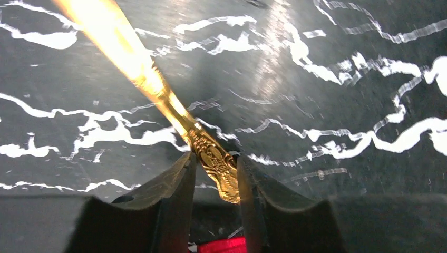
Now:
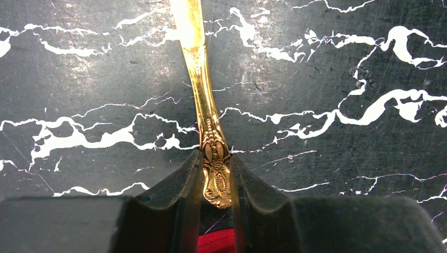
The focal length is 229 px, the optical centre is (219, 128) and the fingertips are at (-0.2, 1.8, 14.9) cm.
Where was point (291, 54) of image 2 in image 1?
[338, 75]
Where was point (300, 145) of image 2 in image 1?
[333, 164]
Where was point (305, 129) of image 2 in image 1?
[340, 148]
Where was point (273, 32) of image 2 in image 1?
[324, 52]
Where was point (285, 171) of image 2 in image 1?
[315, 187]
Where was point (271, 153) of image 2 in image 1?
[304, 169]
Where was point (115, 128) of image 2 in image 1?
[158, 128]
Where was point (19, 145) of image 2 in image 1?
[66, 133]
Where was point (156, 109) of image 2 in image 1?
[201, 114]
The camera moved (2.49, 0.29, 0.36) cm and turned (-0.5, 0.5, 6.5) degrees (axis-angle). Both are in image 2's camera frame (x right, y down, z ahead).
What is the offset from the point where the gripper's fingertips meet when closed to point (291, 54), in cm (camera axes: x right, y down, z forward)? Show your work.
Match in image 1: (338, 75)
Lens distortion: small
With the camera's turn undone = (338, 75) rotated by (0.5, -0.5, -6.5) degrees = (329, 60)
Parallax in x = 329 - 291 = 38 px
Pixels from centre = 329 - 219 = 110 px
Depth = (focal length * move right - pixels from centre * move ahead) / parallax = (229 * 2.49 - 110 * 0.36) / 38 = (570.21 - 39.6) / 38 = 530.61 / 38 = 14.0 cm
Right of the camera = (x - centre x) * depth / focal length = (291 - 219) * 14.0 / 229 = 4.4 cm
Down from the camera = (y - centre y) * depth / focal length = (54 - 128) * 14.0 / 229 = -4.5 cm
Offset = (right, down, depth) - fingertips = (4.4, -4.5, 14.0) - (-0.2, 1.8, 14.9) = (4.6, -6.3, -0.9) cm
If I closed now, would that point be between the fingertips? no
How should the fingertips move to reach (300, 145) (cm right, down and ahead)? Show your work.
Match in image 1: (333, 164)
Lens distortion: small
With the camera's turn undone = (333, 164) rotated by (0.5, -0.5, -6.5) degrees = (334, 149)
Parallax in x = 334 - 300 = 34 px
Pixels from centre = 334 - 219 = 115 px
Depth = (focal length * move right - pixels from centre * move ahead) / parallax = (229 * 2.49 - 115 * 0.36) / 34 = (570.21 - 41.4) / 34 = 528.81 / 34 = 15.6 cm
Right of the camera = (x - centre x) * depth / focal length = (300 - 219) * 15.6 / 229 = 5.5 cm
Down from the camera = (y - centre y) * depth / focal length = (145 - 128) * 15.6 / 229 = 1.2 cm
Offset = (right, down, depth) - fingertips = (5.5, 1.2, 15.6) - (-0.2, 1.8, 14.9) = (5.7, -0.6, 0.7) cm
If I closed now, would that point be between the fingertips? no
